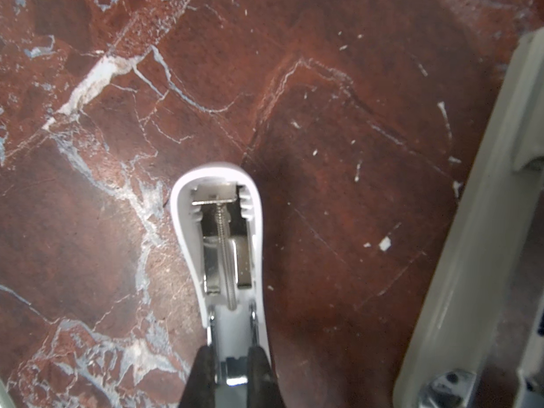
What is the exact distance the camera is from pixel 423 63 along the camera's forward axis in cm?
12.6

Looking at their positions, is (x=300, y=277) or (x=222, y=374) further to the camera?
(x=300, y=277)

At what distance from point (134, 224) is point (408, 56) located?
132mm

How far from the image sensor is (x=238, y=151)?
0.126m

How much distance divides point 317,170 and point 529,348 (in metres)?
0.081

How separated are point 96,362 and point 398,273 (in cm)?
13.5

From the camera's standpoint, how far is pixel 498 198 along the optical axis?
0.395 feet

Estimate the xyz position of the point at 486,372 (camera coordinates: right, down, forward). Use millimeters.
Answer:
(67, 50, 110)

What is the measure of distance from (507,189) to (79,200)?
0.170m

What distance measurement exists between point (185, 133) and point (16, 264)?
9.9 centimetres

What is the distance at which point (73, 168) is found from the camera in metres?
0.124

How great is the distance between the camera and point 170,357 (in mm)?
128

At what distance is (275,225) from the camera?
127 millimetres

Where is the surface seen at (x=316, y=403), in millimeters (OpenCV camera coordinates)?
(17, 76, 130)

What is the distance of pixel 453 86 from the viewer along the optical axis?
12.7 centimetres

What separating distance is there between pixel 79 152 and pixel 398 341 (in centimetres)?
15.6

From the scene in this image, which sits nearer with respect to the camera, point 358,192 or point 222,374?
point 222,374

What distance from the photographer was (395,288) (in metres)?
0.129

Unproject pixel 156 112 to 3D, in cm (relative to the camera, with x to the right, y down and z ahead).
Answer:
(-5.2, -3.8, 12.4)

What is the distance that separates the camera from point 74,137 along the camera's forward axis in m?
0.123

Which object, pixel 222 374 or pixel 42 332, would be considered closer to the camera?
pixel 222 374
